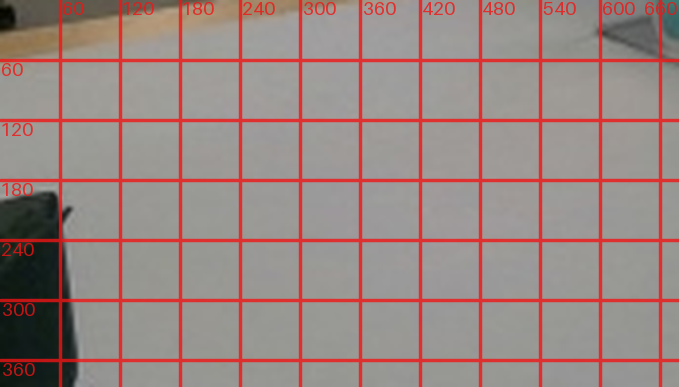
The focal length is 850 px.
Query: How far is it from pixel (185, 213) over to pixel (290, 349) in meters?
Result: About 0.081 m, straight-line.
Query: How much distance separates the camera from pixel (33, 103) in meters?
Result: It's about 0.371 m away.
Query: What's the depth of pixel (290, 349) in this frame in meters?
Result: I'd estimate 0.240 m.
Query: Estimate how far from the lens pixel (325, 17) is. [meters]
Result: I'd say 0.488 m.
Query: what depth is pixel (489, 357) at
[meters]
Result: Roughly 0.241 m from the viewpoint.
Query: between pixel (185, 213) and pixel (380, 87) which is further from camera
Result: Probably pixel (380, 87).
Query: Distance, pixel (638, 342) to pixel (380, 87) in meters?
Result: ~0.193 m
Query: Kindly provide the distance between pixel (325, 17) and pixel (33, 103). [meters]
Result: Looks like 0.182 m.
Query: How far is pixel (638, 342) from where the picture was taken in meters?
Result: Estimated at 0.249 m.
